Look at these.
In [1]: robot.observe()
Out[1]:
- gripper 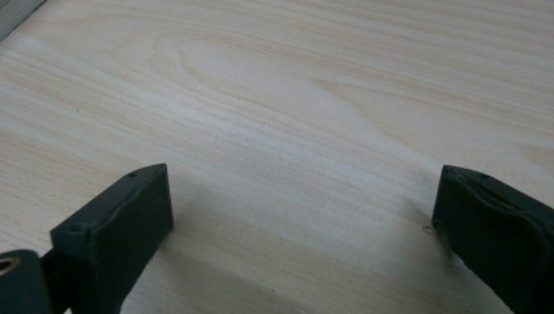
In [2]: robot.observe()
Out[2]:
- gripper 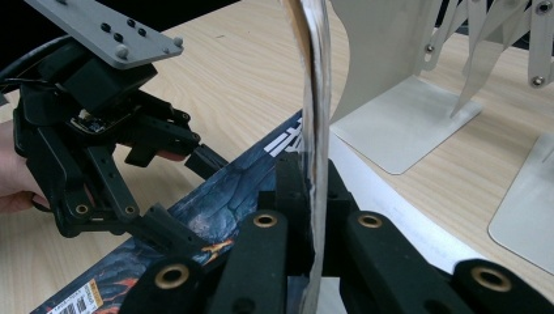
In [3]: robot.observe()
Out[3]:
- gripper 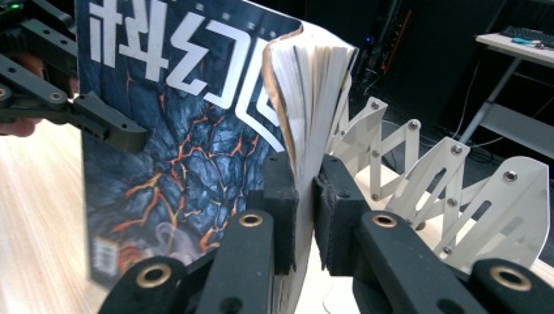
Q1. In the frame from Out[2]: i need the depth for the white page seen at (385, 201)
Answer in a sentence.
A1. Measured from the camera, the white page seen at (385, 201) is 221 mm away.

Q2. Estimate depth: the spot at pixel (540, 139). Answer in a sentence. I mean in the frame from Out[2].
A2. Seen from the camera, the spot at pixel (540, 139) lies at a depth of 249 mm.

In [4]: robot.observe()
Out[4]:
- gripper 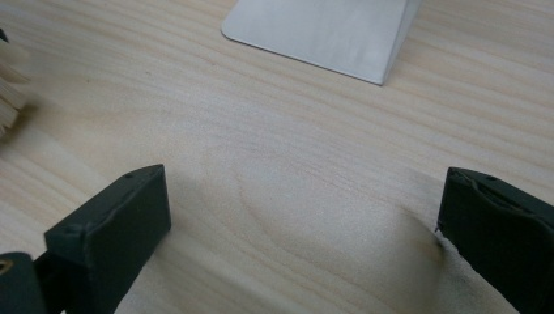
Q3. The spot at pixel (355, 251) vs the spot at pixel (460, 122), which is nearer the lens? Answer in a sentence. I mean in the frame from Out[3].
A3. In the depth comparison of the spot at pixel (355, 251) and the spot at pixel (460, 122), the closer one is the spot at pixel (355, 251).

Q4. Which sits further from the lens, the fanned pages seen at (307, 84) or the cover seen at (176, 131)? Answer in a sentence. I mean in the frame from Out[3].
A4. Ranking the cover seen at (176, 131) and the fanned pages seen at (307, 84) by depth, the farther comes out as the cover.

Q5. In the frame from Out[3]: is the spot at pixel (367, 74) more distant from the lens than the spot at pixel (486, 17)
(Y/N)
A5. Y

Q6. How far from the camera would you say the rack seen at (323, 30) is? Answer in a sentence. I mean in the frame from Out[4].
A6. From where the picture was taken, the rack seen at (323, 30) is about 146 mm away.

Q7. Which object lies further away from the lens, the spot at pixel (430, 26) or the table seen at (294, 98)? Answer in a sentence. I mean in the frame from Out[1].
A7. Comparing how far the spot at pixel (430, 26) and the table seen at (294, 98) are from the camera, the farther is the spot at pixel (430, 26).

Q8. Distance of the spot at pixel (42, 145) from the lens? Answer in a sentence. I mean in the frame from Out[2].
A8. As far as I can tell, the spot at pixel (42, 145) is 145 mm from the camera.

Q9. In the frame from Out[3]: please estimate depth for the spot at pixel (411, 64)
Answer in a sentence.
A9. The spot at pixel (411, 64) lies at roughly 1885 mm from the camera.

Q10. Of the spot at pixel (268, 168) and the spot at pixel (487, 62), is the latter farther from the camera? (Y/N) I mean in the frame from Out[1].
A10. Y

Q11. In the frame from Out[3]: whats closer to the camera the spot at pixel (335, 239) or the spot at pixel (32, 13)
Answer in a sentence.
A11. For the spot at pixel (335, 239) versus the spot at pixel (32, 13), closer to the camera is the spot at pixel (335, 239).

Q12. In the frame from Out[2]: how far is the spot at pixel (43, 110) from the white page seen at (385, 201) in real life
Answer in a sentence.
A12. The white page seen at (385, 201) and the spot at pixel (43, 110) sit about 227 mm from each other.

